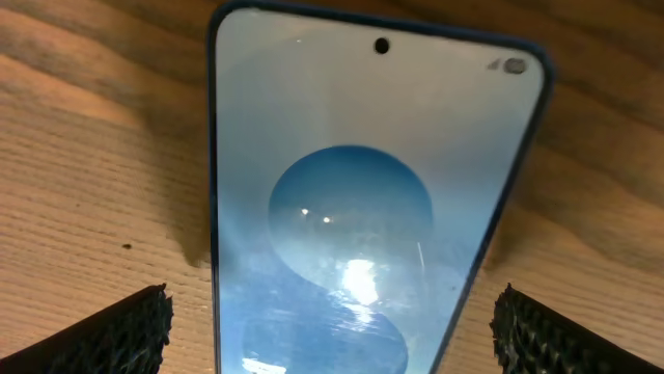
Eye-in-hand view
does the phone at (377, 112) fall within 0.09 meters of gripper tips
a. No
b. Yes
b

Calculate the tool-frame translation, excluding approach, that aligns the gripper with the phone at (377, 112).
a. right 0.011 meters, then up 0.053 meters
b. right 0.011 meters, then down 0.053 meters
a

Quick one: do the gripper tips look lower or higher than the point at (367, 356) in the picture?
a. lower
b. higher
b

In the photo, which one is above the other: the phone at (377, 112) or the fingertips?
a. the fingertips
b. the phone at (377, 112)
b

